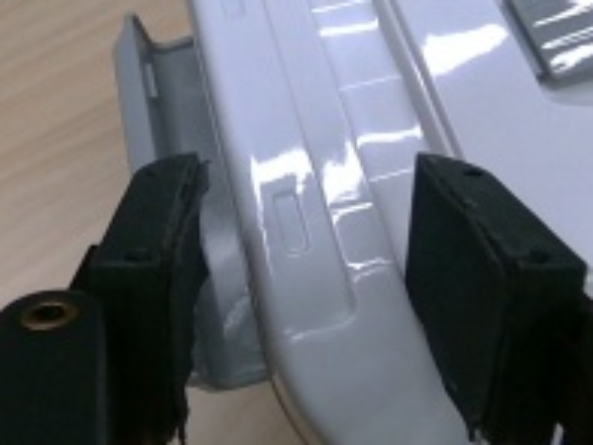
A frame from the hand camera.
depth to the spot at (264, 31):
15.9 cm
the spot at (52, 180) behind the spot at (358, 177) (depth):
13.5 cm
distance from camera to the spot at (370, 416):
10.0 cm
